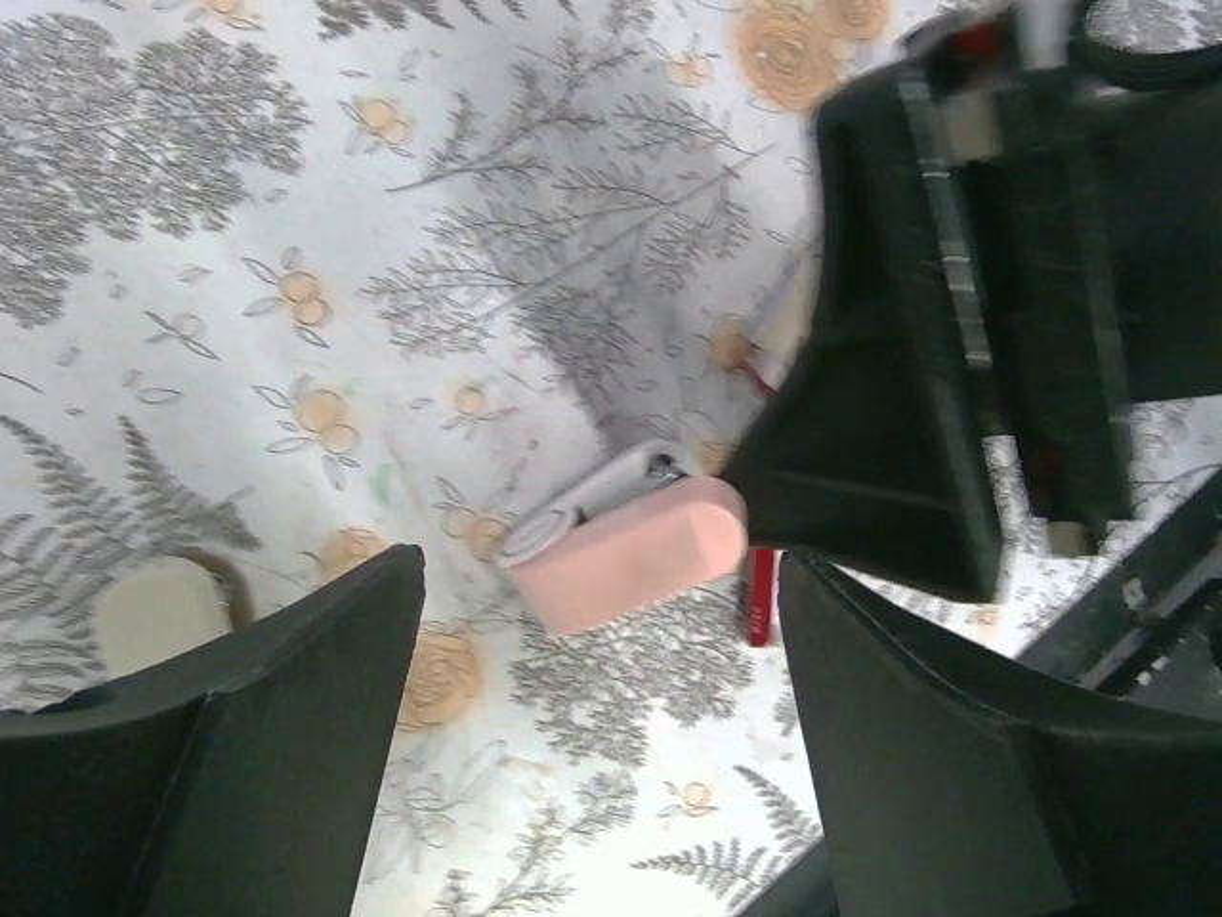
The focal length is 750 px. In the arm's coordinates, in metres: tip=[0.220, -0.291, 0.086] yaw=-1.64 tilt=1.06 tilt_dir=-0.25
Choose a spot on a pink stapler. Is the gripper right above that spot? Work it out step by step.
Pink stapler: pixel (646, 530)
Spot straight below the gripper: (540, 566)
Offset right in the picture ≈ 0.022 m
Offset up in the picture ≈ 0.009 m
Picture right, in the arm's axes = (cos(yaw), sin(yaw)) = (cos(-1.64), sin(-1.64)) = (-0.069, -0.998)
Picture up, in the arm's axes = (-sin(yaw), cos(yaw)) = (0.998, -0.069)
Move = offset right × picture right + offset up × picture up = 0.022 × (-0.069, -0.998) + 0.009 × (0.998, -0.069) = (0.007, -0.023) m
Goal = tip + move = (0.220, -0.291) + (0.007, -0.023) = (0.227, -0.314) m
Length of the move = √(0.007² + (-0.023)²) = 0.024 m
Lined up (within 0.02 m)? 0.024 ≥ 0.02, so no
